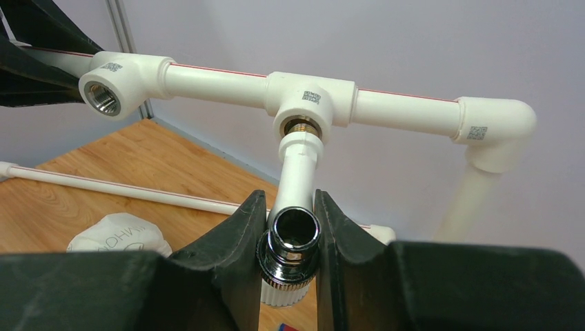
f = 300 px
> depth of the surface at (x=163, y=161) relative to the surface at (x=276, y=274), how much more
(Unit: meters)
0.651 metres.
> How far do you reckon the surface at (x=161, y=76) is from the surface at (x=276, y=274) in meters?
0.184 metres.
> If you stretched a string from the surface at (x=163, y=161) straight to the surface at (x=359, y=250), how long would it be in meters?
0.761 metres.
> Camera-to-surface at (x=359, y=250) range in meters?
0.078 metres.
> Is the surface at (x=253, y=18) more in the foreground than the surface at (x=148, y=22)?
Yes.
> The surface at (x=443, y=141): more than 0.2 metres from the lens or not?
Yes.
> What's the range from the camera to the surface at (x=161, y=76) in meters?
0.224 metres.
